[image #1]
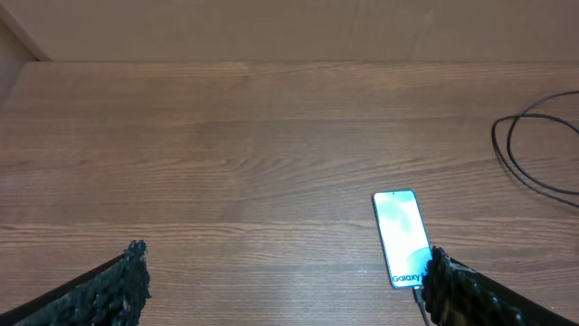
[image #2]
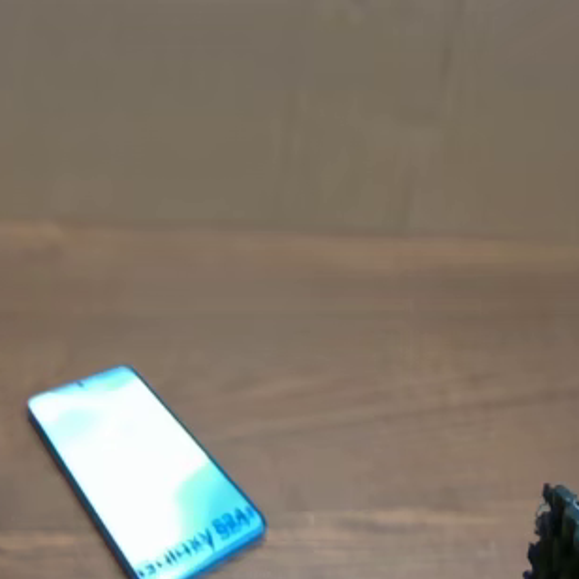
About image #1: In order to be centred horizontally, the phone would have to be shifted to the left.
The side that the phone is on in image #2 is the left.
